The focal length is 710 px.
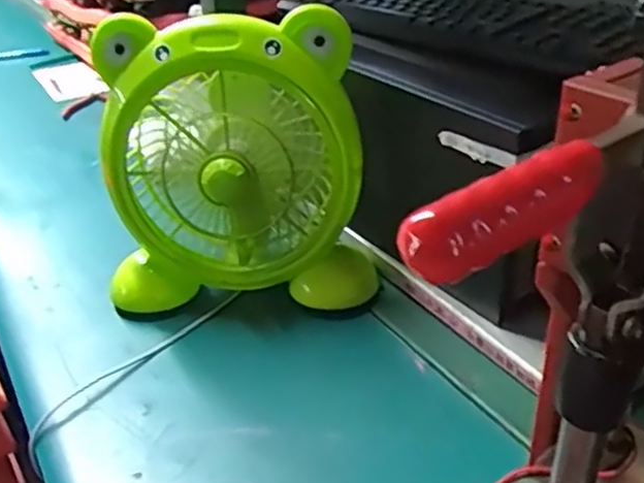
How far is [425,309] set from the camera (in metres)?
0.662

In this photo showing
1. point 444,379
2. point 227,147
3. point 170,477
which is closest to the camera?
point 170,477

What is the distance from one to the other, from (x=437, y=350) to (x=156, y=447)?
0.252 m

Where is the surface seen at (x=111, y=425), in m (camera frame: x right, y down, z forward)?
(-0.167, 0.147, 0.564)

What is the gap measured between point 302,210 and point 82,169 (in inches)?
15.31

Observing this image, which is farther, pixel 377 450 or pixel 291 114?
pixel 291 114

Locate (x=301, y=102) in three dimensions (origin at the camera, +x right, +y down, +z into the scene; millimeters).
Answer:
(-21, -144, 735)

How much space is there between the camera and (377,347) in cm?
63.2

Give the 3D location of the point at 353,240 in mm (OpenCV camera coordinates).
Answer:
(32, -1, 714)

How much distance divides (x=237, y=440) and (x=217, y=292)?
0.618 feet

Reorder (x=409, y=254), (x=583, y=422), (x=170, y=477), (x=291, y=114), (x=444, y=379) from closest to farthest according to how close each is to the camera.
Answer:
(x=409, y=254) < (x=583, y=422) < (x=170, y=477) < (x=444, y=379) < (x=291, y=114)

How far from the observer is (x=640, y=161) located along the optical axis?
0.190 metres

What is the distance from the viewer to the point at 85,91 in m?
1.312

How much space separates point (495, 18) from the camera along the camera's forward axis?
680 millimetres

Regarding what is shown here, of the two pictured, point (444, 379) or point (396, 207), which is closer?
point (444, 379)

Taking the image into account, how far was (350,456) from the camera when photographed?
53.6 cm

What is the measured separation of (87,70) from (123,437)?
97.2 cm

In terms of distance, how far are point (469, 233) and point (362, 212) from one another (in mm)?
550

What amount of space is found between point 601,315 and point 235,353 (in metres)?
0.452

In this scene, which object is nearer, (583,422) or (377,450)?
(583,422)

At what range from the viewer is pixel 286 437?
0.551 metres

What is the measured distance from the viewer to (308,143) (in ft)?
2.429

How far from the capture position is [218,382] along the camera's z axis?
604 mm
